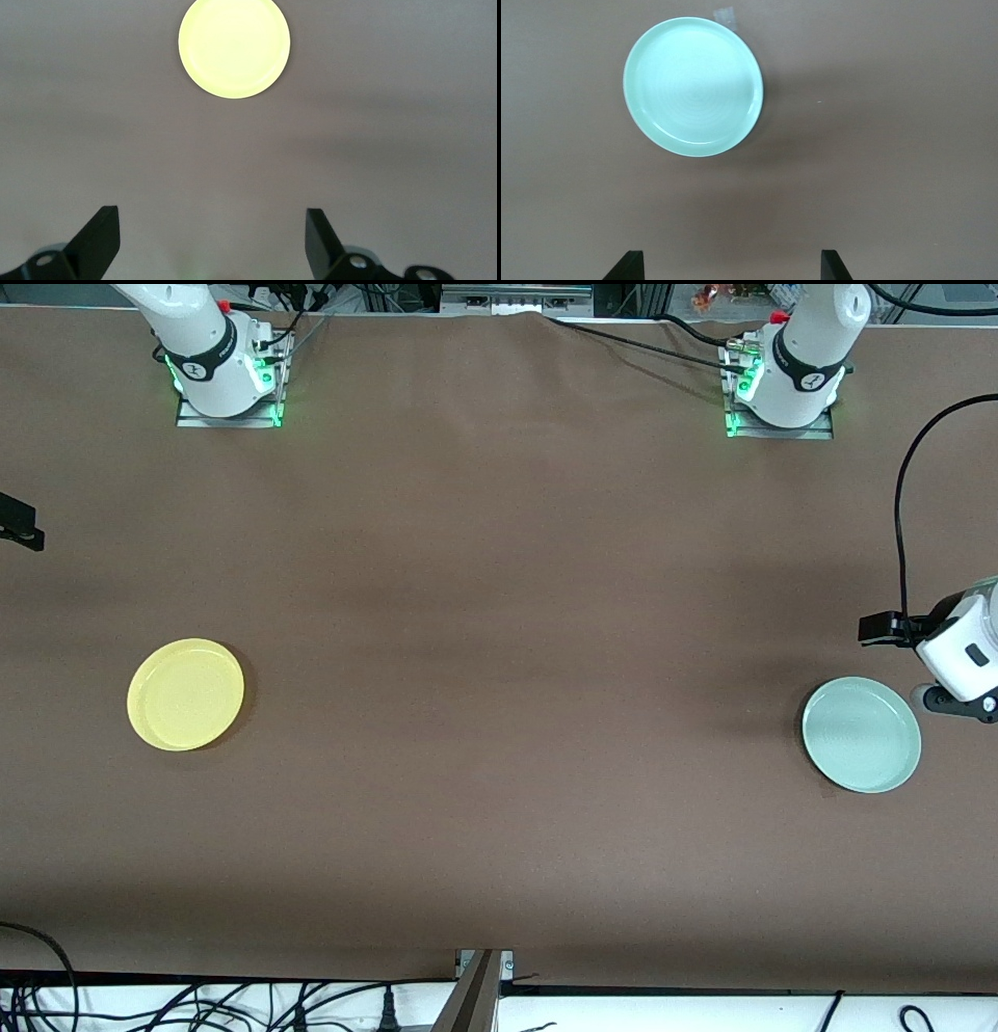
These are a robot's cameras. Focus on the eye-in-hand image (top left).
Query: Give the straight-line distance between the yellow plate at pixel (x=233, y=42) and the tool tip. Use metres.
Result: 0.410 m
